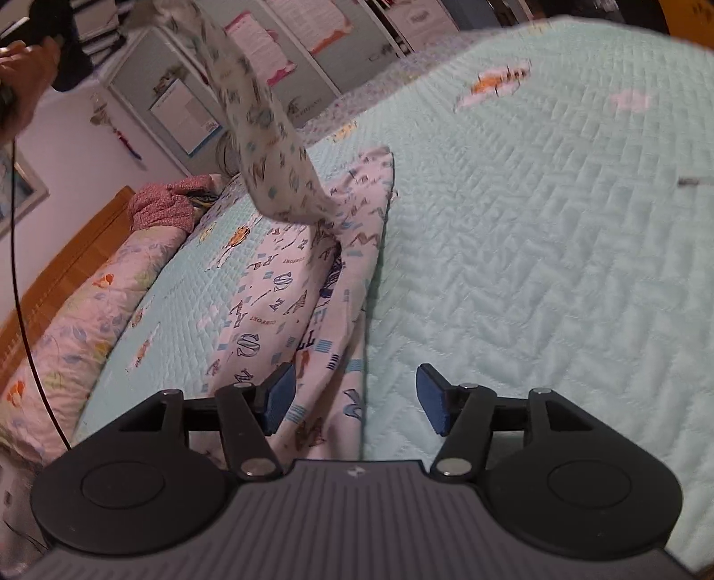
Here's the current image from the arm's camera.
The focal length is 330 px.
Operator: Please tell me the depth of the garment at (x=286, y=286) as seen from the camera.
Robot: 33.8 cm
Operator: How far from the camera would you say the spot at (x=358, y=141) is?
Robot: 61.5 cm
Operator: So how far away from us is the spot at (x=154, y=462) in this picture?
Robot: 5.2 cm
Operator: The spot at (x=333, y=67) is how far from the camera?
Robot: 199.8 cm
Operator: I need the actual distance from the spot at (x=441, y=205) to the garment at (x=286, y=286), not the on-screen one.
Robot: 17.3 cm
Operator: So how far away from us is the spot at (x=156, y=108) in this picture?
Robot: 211.2 cm
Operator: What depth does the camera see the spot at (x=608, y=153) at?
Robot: 18.1 cm
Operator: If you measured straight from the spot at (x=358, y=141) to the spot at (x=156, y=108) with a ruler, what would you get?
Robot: 258.8 cm
